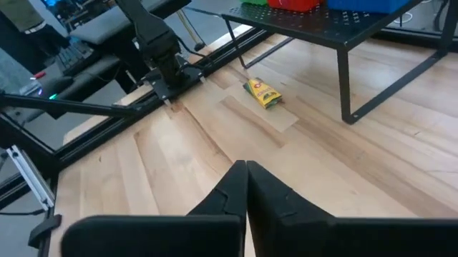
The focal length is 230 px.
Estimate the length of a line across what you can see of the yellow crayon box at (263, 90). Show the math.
Actual size ≈ 3.8 cm
Endpoints: (256, 98), (269, 85)
Apparent size = √((269 - 256)² + (98 - 85)²) = 18 px
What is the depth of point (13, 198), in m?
0.518
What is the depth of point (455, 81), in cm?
33.2
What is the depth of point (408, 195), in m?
0.252
